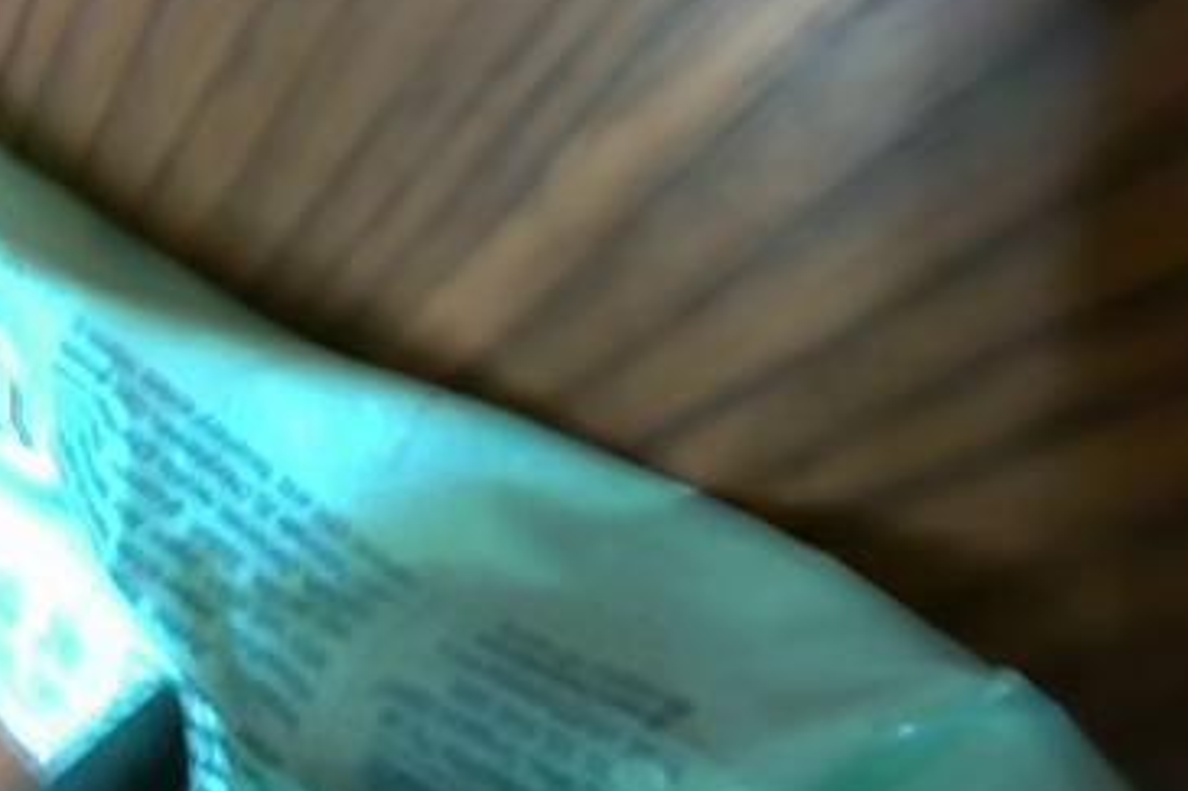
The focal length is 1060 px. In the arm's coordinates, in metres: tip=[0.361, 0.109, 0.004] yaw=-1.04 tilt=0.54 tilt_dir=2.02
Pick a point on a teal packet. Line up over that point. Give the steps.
Teal packet: at (574, 717)
Going straight down, the gripper lands at: (443, 738)
Error right in the image ~ 0.015 m
Error up in the image ~ 0.013 m
Image right, in the arm's axes = (cos(yaw), sin(yaw)) = (cos(-1.04), sin(-1.04)) = (0.506, -0.862)
Image up, in the arm's axes = (-sin(yaw), cos(yaw)) = (0.862, 0.506)
Move = error right * image right + error up * image up = 0.015 * (0.506, -0.862) + 0.013 * (0.862, 0.506) = (0.019, -0.006) m
Goal = tip + move = (0.361, 0.109) + (0.019, -0.006) = (0.380, 0.103) m
Length of the move = sqrt(0.019**2 + (-0.006)**2) = 0.01992 m
Lined up to begin with (within 0.02 m)? 0.01992 < 0.02, so yes
